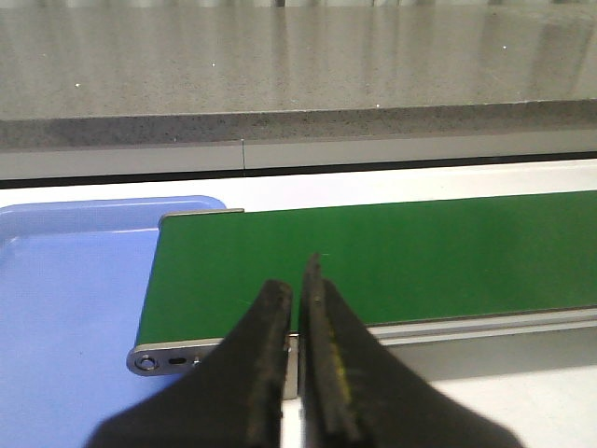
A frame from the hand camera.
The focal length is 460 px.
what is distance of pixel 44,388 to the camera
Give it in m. ~0.356 meters
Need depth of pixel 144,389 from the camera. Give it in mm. ~357 millimeters
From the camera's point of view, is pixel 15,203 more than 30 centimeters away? Yes
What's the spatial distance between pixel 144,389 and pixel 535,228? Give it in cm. ~36.3 centimeters
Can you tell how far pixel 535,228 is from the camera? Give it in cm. ~42.0 centimeters
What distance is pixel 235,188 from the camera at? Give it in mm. ~608 millimeters
